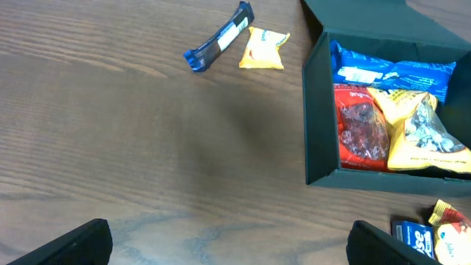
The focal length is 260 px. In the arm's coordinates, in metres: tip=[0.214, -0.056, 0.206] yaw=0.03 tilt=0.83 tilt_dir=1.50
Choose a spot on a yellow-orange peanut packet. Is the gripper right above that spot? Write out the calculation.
Yellow-orange peanut packet: pixel (456, 231)
Where the gripper would land: (206, 239)
Error right in the picture ≈ 0.285 m
Error up in the picture ≈ 0.010 m
Picture right, in the arm's axes = (cos(yaw), sin(yaw)) = (cos(0.03), sin(0.03)) = (1.000, 0.030)
Picture up, in the arm's axes = (-sin(yaw), cos(yaw)) = (-0.030, 1.000)
Move = error right × picture right + error up × picture up = 0.285 × (1.000, 0.030) + 0.010 × (-0.030, 1.000) = (0.285, 0.019) m
New position = tip + move = (0.214, -0.056) + (0.285, 0.019) = (0.499, -0.037) m
Length of the move = √(0.285² + 0.019²) = 0.286 m
Lined up (within 0.02 m)? 0.286 ≥ 0.02, so no
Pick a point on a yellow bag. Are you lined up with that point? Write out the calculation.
Yellow bag: pixel (261, 56)
Where the gripper would land: (206, 239)
Error right in the picture ≈ 0.069 m
Error up in the picture ≈ 0.243 m
Picture right, in the arm's axes = (cos(yaw), sin(yaw)) = (cos(0.03), sin(0.03)) = (1.000, 0.030)
Picture up, in the arm's axes = (-sin(yaw), cos(yaw)) = (-0.030, 1.000)
Move = error right × picture right + error up × picture up = 0.069 × (1.000, 0.030) + 0.243 × (-0.030, 1.000) = (0.062, 0.245) m
New position = tip + move = (0.214, -0.056) + (0.062, 0.245) = (0.276, 0.189) m
Length of the move = √(0.062² + 0.245²) = 0.253 m
Lined up (within 0.02 m)? 0.253 ≥ 0.02, so no
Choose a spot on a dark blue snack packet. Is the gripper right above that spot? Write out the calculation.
Dark blue snack packet: pixel (199, 56)
Where the gripper would land: (206, 239)
Error right in the picture ≈ -0.018 m
Error up in the picture ≈ 0.236 m
Picture right, in the arm's axes = (cos(yaw), sin(yaw)) = (cos(0.03), sin(0.03)) = (1.000, 0.030)
Picture up, in the arm's axes = (-sin(yaw), cos(yaw)) = (-0.030, 1.000)
Move = error right × picture right + error up × picture up = -0.018 × (1.000, 0.030) + 0.236 × (-0.030, 1.000) = (-0.025, 0.235) m
New position = tip + move = (0.214, -0.056) + (-0.025, 0.235) = (0.189, 0.179) m
Length of the move = √((-0.025)² + 0.235²) = 0.236 m
Lined up (within 0.02 m)? 0.236 ≥ 0.02, so no
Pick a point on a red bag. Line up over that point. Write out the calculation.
Red bag: pixel (364, 140)
Where the gripper would land: (206, 239)
Error right in the picture ≈ 0.187 m
Error up in the picture ≈ 0.114 m
Picture right, in the arm's axes = (cos(yaw), sin(yaw)) = (cos(0.03), sin(0.03)) = (1.000, 0.030)
Picture up, in the arm's axes = (-sin(yaw), cos(yaw)) = (-0.030, 1.000)
Move = error right × picture right + error up × picture up = 0.187 × (1.000, 0.030) + 0.114 × (-0.030, 1.000) = (0.184, 0.120) m
New position = tip + move = (0.214, -0.056) + (0.184, 0.120) = (0.398, 0.064) m
Length of the move = √(0.184² + 0.120²) = 0.220 m
Lined up before the move (within 0.02 m)? 0.220 ≥ 0.02, so no
